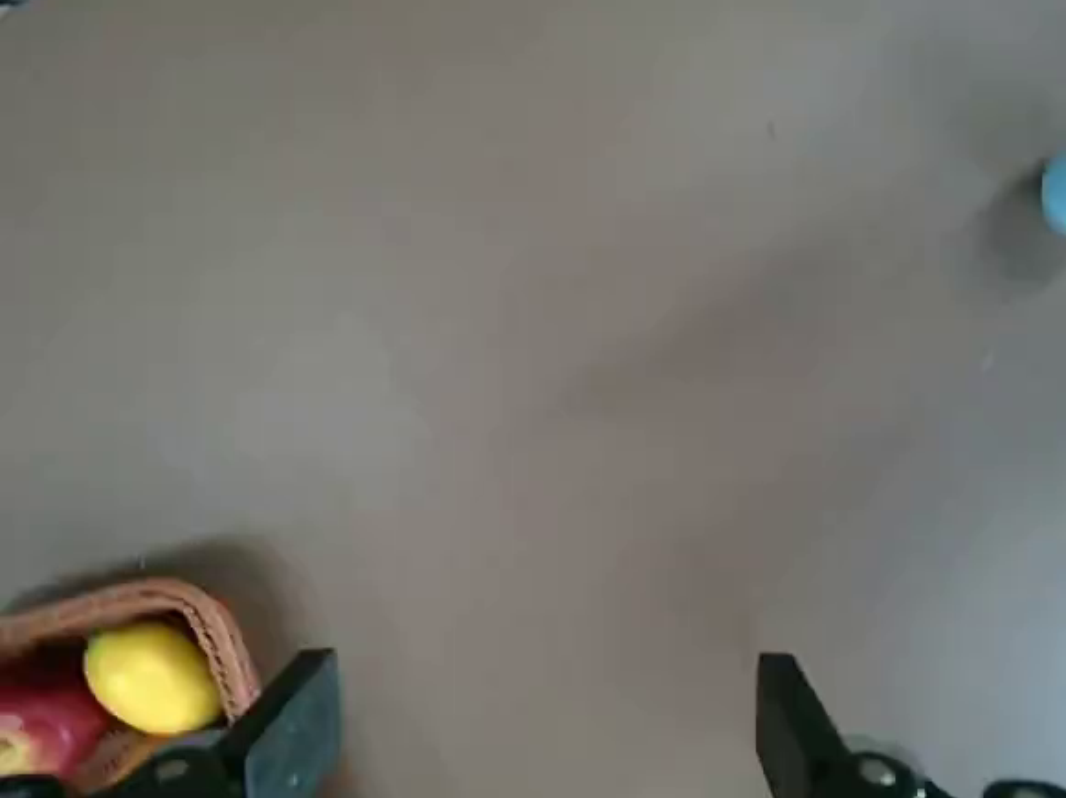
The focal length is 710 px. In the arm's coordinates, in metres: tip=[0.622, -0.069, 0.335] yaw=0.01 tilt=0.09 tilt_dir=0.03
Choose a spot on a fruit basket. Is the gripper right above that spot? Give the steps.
Fruit basket: pixel (217, 628)
Spot straight below the gripper: (543, 444)
Gap right in the picture ≈ -0.202 m
Gap up in the picture ≈ -0.104 m
Picture right, in the arm's axes = (cos(yaw), sin(yaw)) = (cos(0.01), sin(0.01)) = (1.000, 0.010)
Picture up, in the arm's axes = (-sin(yaw), cos(yaw)) = (-0.010, 1.000)
Move = gap right × picture right + gap up × picture up = -0.202 × (1.000, 0.010) + (-0.104) × (-0.010, 1.000) = (-0.201, -0.106) m
New position = tip + move = (0.622, -0.069) + (-0.201, -0.106) = (0.421, -0.175) m
Length of the move = √((-0.201)² + (-0.106)²) = 0.227 m
Lined up (within 0.02 m)? 0.227 ≥ 0.02, so no
